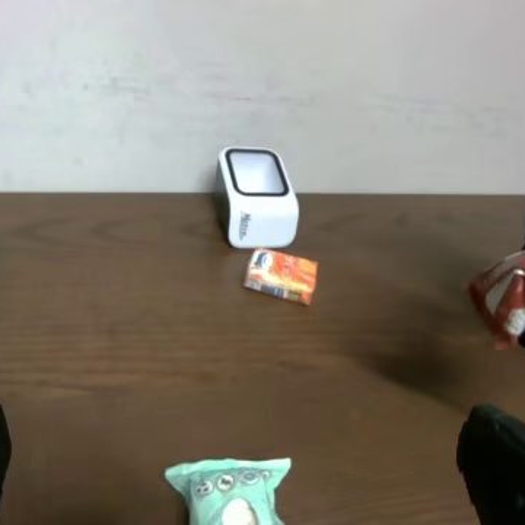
If the teal packet at (225, 487) and the small orange packet at (280, 274) were towed in a line straight toward the camera, would the small orange packet at (280, 274) be in front?
no

Using the usual image convention with the origin at the top-left corner, which has a smaller row index: the teal packet at (225, 487) or the small orange packet at (280, 274)?
the small orange packet

At a constant speed, which of the small orange packet at (280, 274) or the teal packet at (225, 487) would the camera reach later if heading straight for it?
the small orange packet

